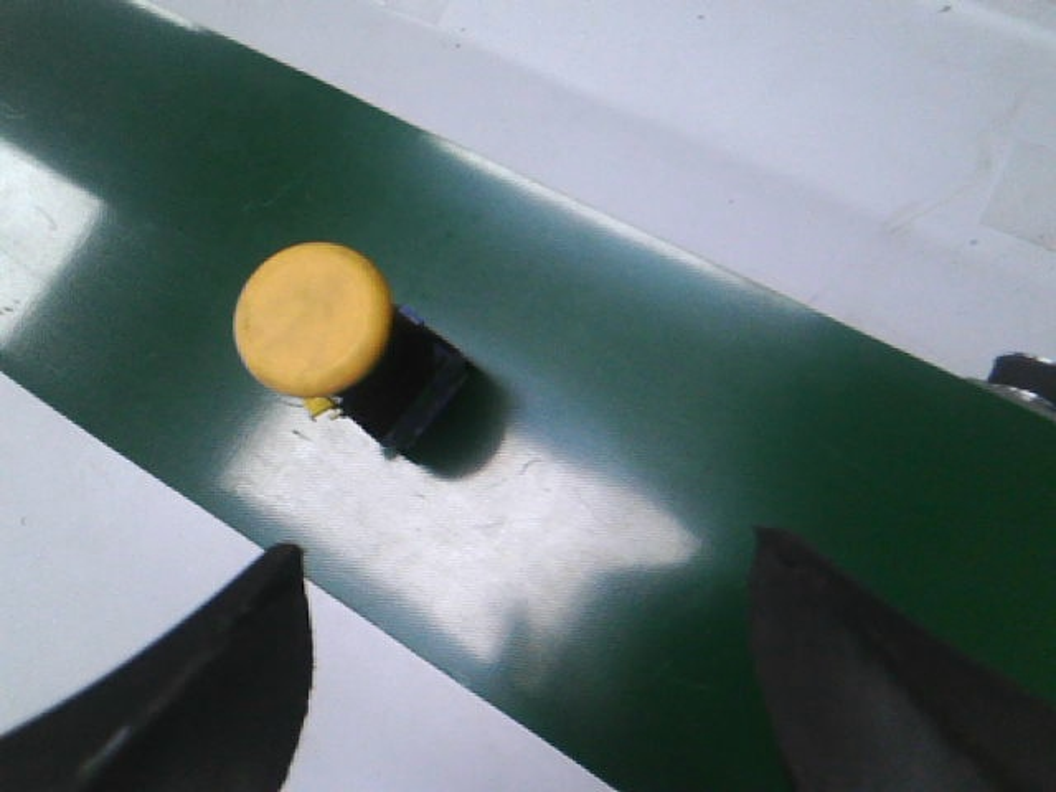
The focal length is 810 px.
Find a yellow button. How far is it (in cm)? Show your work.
Location: (314, 312)
Endpoints: (235, 320), (391, 320)
Apparent size = 391 - 235 = 156 px
Physical size ≈ 3.6 cm
Distance from the camera = focal length × physical size / apparent size = 810 × 3.6 / 156 = 18.7 cm
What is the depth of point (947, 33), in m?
0.337
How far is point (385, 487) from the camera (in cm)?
25.1
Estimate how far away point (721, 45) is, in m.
0.353
